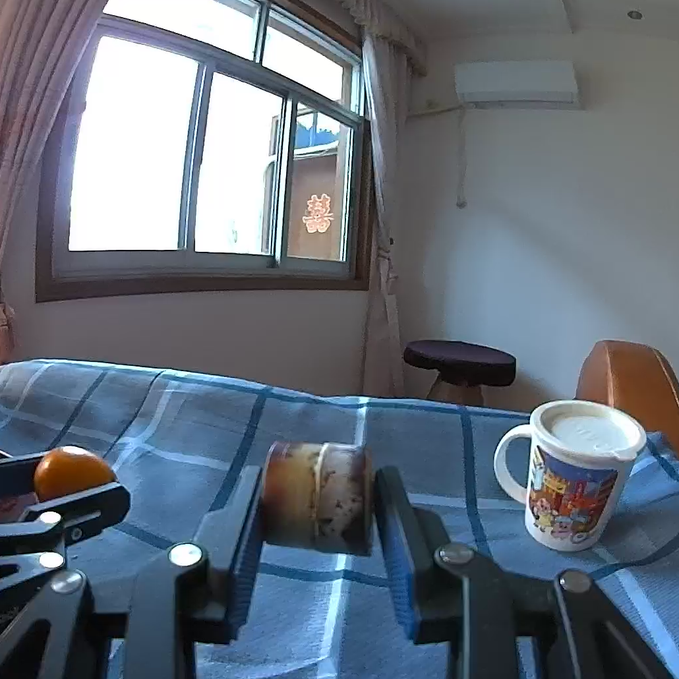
<question>Is the brown banana chunk narrow enough to go between the gripper's fingers at their full opening of 10 millimeters? True or false?</question>
<answer>False.</answer>
<question>For the white cartoon mug to end up at the brown banana chunk, does it shift right or left?</question>
<answer>Left.</answer>
<question>Moving the white cartoon mug so it sits at the brown banana chunk: farther from the camera, or closer to the camera?</question>
<answer>Closer.</answer>
